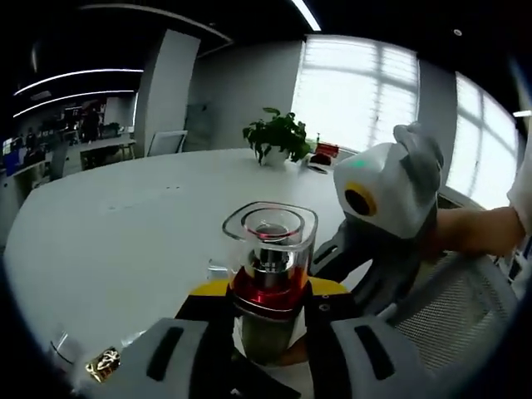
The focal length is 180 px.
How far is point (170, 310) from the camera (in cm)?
15.6
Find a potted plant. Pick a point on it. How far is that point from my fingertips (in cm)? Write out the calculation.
Where the fingertips would meet: at (266, 266), depth: about 12.4 cm
Potted plant: at (276, 140), depth: about 87.1 cm
Ahead = object depth - fingertip depth = 87.1 - 12.4 = 74.7 cm
Right of the fingertips: about 3.5 cm
Down from the fingertips: about -34.7 cm
Straight-line distance = sqrt(ahead^2 + right^2 + down^2) = sqrt(74.7^2 + 3.5^2 + (-34.7)^2) = 82.4 cm
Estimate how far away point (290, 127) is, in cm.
89.8
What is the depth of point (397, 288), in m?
0.081
